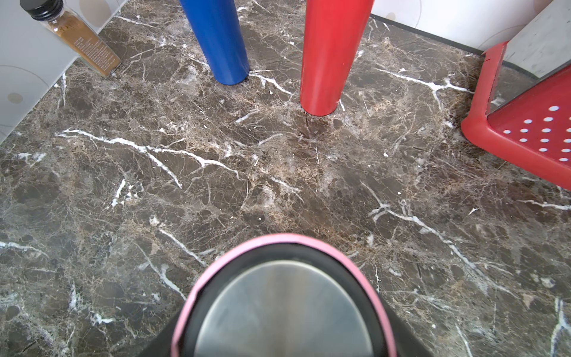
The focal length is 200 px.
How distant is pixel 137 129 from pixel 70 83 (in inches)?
6.41

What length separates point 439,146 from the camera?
1.011 ft

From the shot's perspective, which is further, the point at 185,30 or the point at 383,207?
the point at 185,30

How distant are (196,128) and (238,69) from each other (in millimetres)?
111

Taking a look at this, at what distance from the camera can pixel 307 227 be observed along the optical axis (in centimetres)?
27.9

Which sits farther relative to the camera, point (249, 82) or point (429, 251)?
point (249, 82)

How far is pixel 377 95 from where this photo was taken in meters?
0.335

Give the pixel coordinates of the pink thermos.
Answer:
(282,308)

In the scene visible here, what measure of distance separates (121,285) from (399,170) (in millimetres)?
414

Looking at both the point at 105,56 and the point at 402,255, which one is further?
the point at 105,56

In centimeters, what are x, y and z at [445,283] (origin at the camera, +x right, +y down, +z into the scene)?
(20.7, 12.8, 25.7)

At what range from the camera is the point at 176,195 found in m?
0.295

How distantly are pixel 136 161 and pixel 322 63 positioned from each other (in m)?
0.302

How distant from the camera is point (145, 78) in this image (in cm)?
35.2

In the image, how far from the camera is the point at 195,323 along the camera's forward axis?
61mm

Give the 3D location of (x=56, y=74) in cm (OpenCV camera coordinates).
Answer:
(-45.9, -19.3, 40.2)

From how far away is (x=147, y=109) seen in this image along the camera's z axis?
0.335m

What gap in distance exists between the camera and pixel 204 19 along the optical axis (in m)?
0.243
